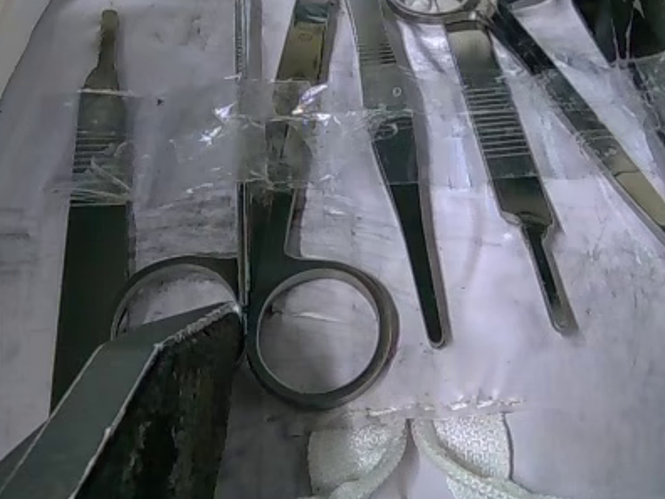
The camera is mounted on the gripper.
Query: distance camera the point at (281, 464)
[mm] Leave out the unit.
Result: 92
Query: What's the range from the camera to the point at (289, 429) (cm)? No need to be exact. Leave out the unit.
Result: 9
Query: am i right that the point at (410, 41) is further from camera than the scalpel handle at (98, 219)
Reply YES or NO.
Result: YES
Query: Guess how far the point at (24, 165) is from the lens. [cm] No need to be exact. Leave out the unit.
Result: 13
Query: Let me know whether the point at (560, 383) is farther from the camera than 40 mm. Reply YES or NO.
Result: YES
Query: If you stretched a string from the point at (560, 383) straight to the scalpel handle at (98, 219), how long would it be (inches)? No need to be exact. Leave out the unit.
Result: 3
